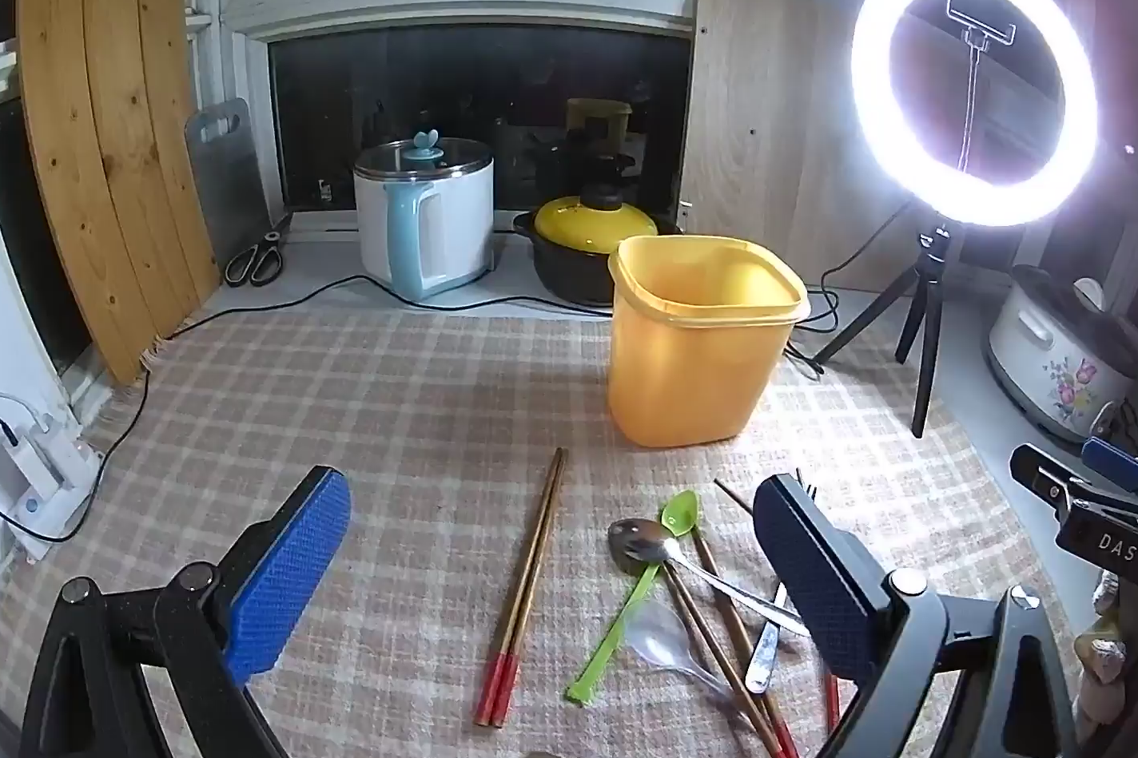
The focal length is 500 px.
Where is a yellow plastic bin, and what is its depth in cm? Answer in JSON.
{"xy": [694, 343], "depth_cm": 31.8}
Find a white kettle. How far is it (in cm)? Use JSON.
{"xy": [426, 223], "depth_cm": 50.5}
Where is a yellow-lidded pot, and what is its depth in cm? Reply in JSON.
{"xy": [594, 239], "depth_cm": 52.0}
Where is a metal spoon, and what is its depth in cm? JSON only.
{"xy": [638, 542], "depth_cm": 31.3}
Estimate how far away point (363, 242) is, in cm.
55.7
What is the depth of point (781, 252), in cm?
63.9
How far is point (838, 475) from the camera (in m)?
0.37
